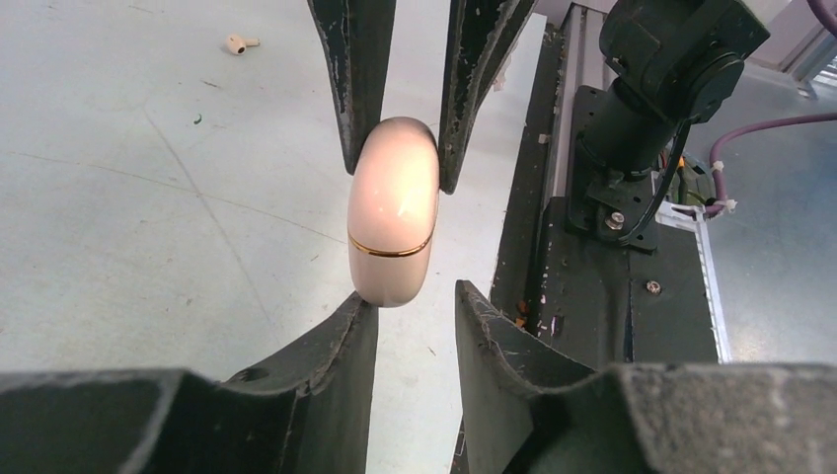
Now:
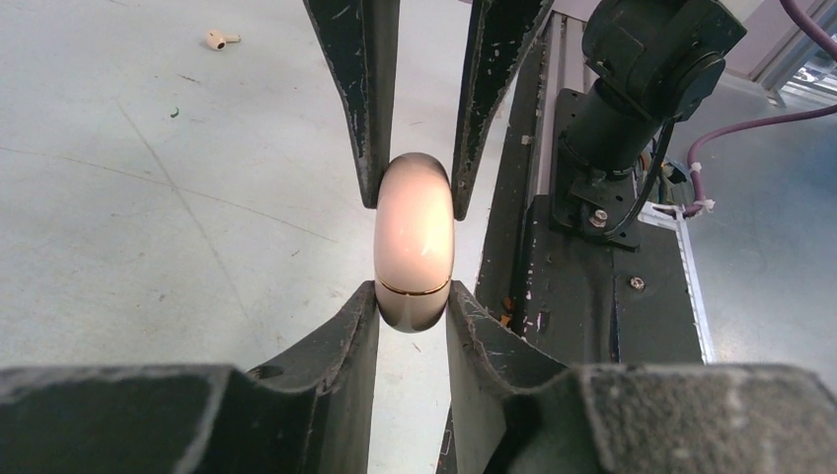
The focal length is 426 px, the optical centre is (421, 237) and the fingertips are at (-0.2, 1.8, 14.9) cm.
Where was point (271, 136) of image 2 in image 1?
[291, 141]
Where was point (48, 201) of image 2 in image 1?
[83, 209]
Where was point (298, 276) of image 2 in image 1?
[317, 281]
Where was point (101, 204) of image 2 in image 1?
[131, 211]
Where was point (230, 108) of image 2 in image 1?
[250, 113]
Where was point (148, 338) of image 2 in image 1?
[177, 341]
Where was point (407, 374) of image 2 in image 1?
[422, 377]
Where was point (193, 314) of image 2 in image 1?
[219, 318]
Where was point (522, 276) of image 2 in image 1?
[537, 280]
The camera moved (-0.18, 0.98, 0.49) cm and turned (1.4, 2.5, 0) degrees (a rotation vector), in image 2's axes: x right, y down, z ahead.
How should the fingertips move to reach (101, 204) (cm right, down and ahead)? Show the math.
In image 1: (131, 211)
Lens distortion: small
Without the rotation = (131, 211) rotated by (-1.4, -2.5, 0) degrees = (103, 221)
Parallax in y = 221 − 204 = 17 px
Pixels from centre = 221 − 237 = -16 px
Depth = (focal length × move down − pixels from centre × move ahead) / parallax = (426 × 0.98 − (-16) × 0.49) / 17 = (417.48 − (-7.84)) / 17 = 425.32 / 17 = 25.0 cm
Right of the camera ≈ -19.1 cm
Down from the camera ≈ -2.0 cm
Offset = (right, down, depth) − fingertips = (-19.1, -2.0, 25.0) − (-0.2, 1.8, 14.9) = (-18.9, -3.8, 10.1) cm
Between the fingers? no
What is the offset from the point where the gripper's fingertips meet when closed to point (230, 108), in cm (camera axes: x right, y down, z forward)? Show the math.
In image 1: (250, 113)
Lens distortion: small
Without the rotation = (250, 113) rotated by (-1.4, -2.5, 0) degrees = (229, 122)
Parallax in y = 122 − 108 = 14 px
Pixels from centre = 122 − 237 = -115 px
Depth = (focal length × move down − pixels from centre × move ahead) / parallax = (426 × 0.98 − (-115) × 0.49) / 14 = (417.48 − (-56.35)) / 14 = 473.83 / 14 = 33.8 cm
Right of the camera ≈ -15.3 cm
Down from the camera ≈ -10.4 cm
Offset = (right, down, depth) − fingertips = (-15.3, -10.4, 33.8) − (-0.2, 1.8, 14.9) = (-15.1, -12.2, 18.9) cm
Between the fingers? no
